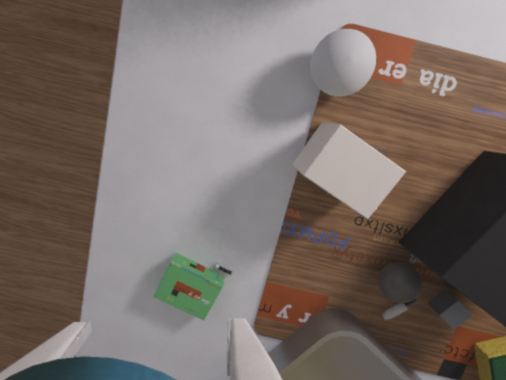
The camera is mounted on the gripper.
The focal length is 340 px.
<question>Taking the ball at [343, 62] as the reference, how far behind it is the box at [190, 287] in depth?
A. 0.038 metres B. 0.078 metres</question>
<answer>B. 0.078 metres</answer>
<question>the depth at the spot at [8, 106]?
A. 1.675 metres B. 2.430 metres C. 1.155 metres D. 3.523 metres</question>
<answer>C. 1.155 metres</answer>
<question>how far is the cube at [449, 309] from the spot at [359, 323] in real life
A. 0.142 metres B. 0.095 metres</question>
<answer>B. 0.095 metres</answer>
